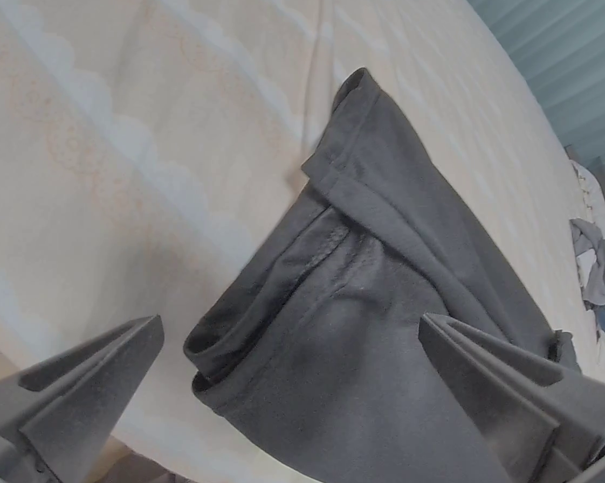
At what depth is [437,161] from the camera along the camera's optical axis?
218 mm

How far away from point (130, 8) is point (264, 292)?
0.156m

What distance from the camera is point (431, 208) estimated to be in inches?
6.92

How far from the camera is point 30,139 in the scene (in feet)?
0.235

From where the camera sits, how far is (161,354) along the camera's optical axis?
0.091 meters

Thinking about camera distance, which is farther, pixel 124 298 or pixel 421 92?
pixel 421 92

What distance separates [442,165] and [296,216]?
0.165 meters

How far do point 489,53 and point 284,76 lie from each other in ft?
2.602

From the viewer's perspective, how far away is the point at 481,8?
3.069ft

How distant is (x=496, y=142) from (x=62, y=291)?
18.20 inches

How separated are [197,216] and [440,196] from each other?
0.160 m

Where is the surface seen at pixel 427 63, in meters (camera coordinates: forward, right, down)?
(0.267, 0.150, -0.200)

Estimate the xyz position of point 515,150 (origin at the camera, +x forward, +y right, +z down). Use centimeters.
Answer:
(38.5, 35.8, -13.5)

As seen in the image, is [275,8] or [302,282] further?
[275,8]

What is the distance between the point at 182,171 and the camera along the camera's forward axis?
10.4 centimetres

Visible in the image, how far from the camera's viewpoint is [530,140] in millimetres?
503

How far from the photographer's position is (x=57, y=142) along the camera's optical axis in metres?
0.078

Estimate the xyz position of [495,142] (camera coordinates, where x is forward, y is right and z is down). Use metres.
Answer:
(0.331, 0.274, -0.127)

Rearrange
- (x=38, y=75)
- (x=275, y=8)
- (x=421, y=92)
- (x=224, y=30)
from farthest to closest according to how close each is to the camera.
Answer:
(x=421, y=92) > (x=275, y=8) > (x=224, y=30) > (x=38, y=75)

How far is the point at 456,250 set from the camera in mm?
182

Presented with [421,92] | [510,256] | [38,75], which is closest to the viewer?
[38,75]

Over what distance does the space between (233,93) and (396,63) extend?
7.22 inches
